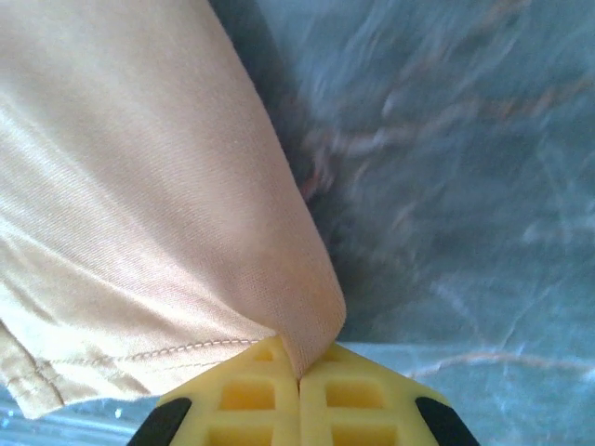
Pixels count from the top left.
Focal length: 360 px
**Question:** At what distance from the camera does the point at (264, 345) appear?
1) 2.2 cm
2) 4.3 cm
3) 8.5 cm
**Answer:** 3) 8.5 cm

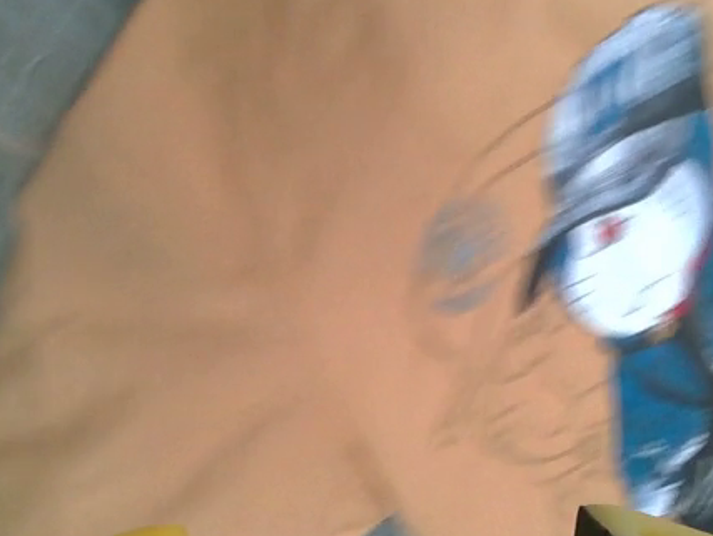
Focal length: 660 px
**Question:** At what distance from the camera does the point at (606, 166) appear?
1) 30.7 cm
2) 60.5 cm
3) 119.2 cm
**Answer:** 1) 30.7 cm

